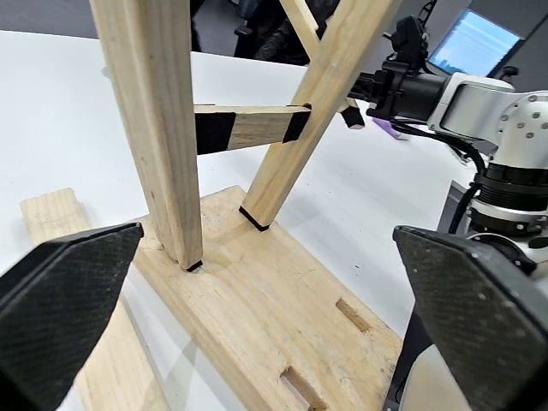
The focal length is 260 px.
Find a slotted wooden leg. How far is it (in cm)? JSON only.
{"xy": [358, 21], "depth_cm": 17.7}
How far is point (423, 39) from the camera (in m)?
0.27
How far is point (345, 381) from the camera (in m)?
0.19
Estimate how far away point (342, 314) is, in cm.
23.5
